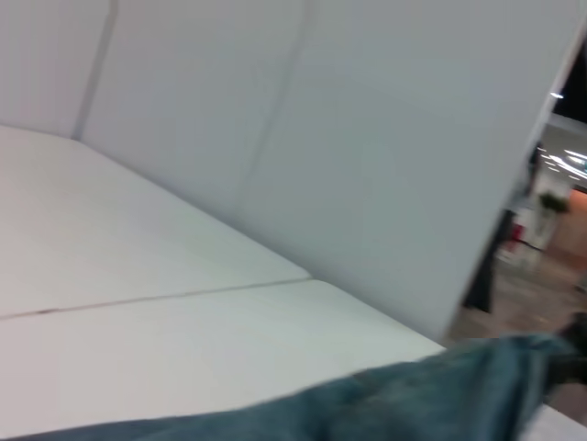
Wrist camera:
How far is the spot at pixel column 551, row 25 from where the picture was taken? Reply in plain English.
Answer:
It's 28.0 inches away.
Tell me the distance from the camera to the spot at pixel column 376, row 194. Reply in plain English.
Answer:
It's roughly 32.3 inches from the lens.
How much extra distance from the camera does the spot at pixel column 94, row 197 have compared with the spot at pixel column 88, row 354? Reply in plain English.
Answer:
The gap is 15.6 inches.
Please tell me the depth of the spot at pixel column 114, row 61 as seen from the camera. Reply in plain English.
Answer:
Around 41.6 inches.
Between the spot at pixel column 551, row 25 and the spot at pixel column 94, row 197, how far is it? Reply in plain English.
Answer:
Looks like 25.6 inches.
